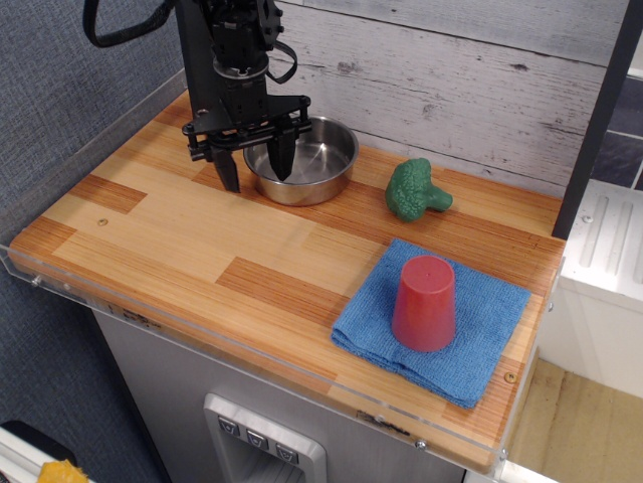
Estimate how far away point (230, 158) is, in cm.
48.1
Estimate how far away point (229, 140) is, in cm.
48.1
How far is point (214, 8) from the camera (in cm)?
42.7
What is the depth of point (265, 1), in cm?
40.1
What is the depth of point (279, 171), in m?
0.521
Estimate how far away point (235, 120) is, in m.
0.463
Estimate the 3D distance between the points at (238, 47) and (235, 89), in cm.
3.2
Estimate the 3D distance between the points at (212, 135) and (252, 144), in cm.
3.4
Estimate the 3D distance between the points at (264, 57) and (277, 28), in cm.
2.3
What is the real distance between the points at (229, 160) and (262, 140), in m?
0.032
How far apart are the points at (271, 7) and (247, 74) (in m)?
0.048
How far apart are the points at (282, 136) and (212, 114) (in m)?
0.057
